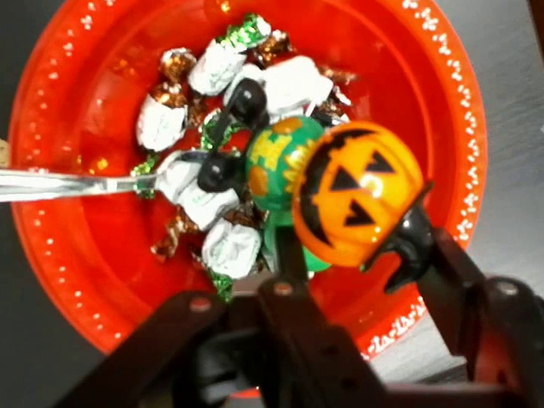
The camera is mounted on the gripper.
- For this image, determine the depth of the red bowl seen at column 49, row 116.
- 18.3 cm
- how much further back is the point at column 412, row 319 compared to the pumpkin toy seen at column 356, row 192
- 8.0 cm
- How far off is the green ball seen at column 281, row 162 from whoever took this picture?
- 16.4 cm
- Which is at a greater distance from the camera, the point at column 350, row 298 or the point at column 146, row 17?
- the point at column 350, row 298
